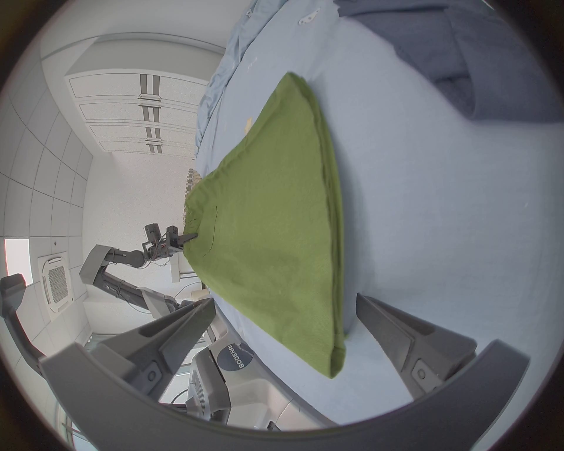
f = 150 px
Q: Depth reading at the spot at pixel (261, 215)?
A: Looks like 18.1 cm.
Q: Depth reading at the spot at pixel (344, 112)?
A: Looks like 10.2 cm.
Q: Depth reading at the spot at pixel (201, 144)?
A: Looks like 94.0 cm.
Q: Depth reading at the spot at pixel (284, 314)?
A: Looks like 13.5 cm.
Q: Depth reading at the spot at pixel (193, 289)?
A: Looks like 317.1 cm.
